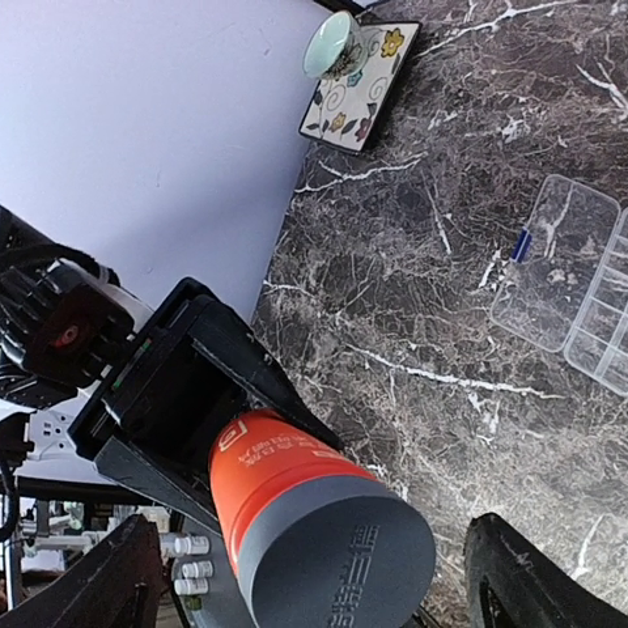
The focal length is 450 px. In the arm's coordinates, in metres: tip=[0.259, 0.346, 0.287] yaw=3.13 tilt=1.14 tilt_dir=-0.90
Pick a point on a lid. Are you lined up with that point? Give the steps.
Lid: at (594, 284)
Spot straight below the gripper: (312, 542)
Offset right in the picture ≈ -0.010 m, ignoring height (the point only appears right of the landing spot because of the viewpoint)
Offset up in the picture ≈ 0.139 m
Picture right, in the arm's axes = (cos(yaw), sin(yaw)) = (cos(3.13), sin(3.13)) = (-1.000, 0.012)
Picture up, in the arm's axes = (-sin(yaw), cos(yaw)) = (-0.012, -1.000)
Move = offset right × picture right + offset up × picture up = -0.010 × (-1.000, 0.012) + 0.139 × (-0.012, -1.000) = (0.008, -0.139) m
Goal = tip + move = (0.259, 0.346) + (0.008, -0.139) = (0.267, 0.207) m
Distance to move = √(0.008² + (-0.139)²) = 0.139 m
Lined up (within 0.02 m)? 0.139 ≥ 0.02, so no
